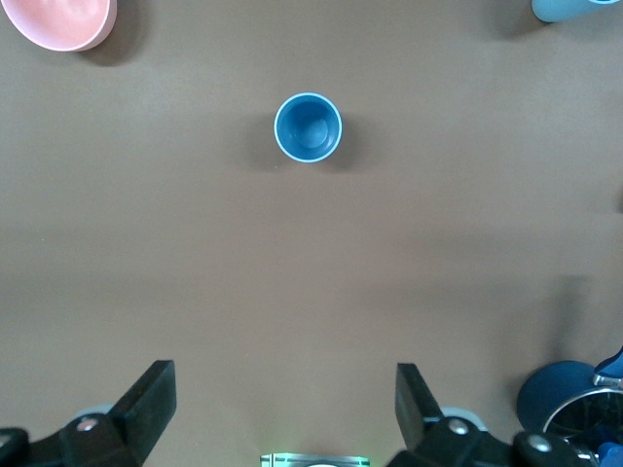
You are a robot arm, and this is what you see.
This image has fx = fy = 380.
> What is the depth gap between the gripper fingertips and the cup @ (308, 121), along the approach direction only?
about 388 mm
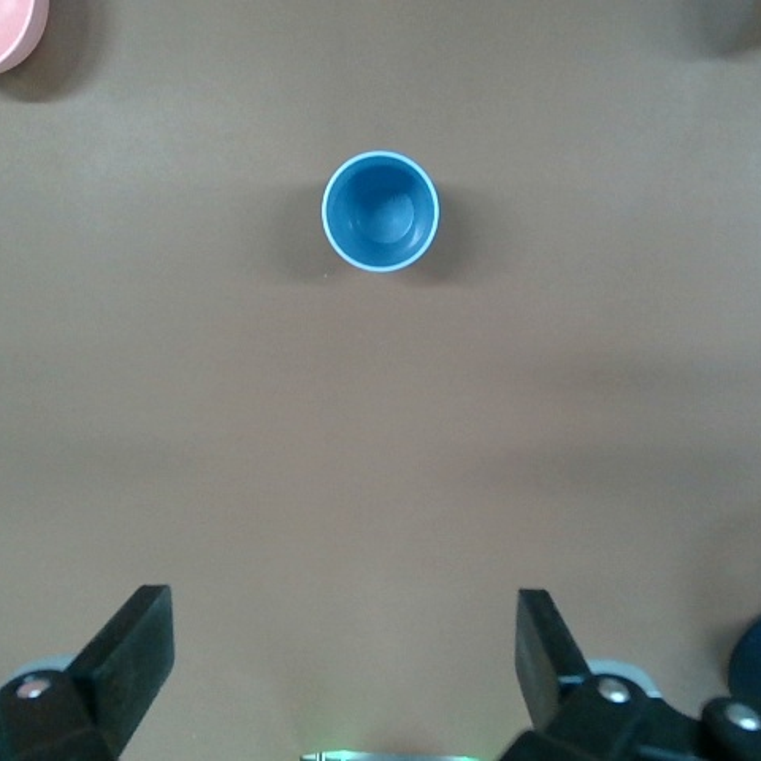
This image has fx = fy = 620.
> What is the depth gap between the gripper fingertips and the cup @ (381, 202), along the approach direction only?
about 364 mm
